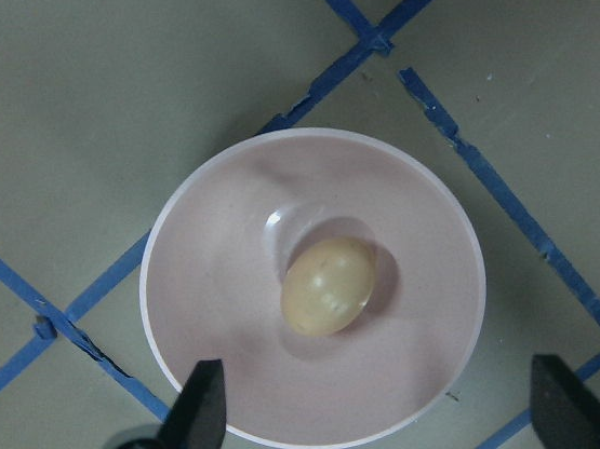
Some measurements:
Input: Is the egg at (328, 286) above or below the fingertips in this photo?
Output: above
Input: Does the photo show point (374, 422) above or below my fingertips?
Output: below
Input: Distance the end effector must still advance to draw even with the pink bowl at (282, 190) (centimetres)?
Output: 10.8 cm
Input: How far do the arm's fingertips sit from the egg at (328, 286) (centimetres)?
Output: 8.7 cm
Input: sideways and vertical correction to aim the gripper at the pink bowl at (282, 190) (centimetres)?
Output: left by 4.0 cm, up by 4.7 cm
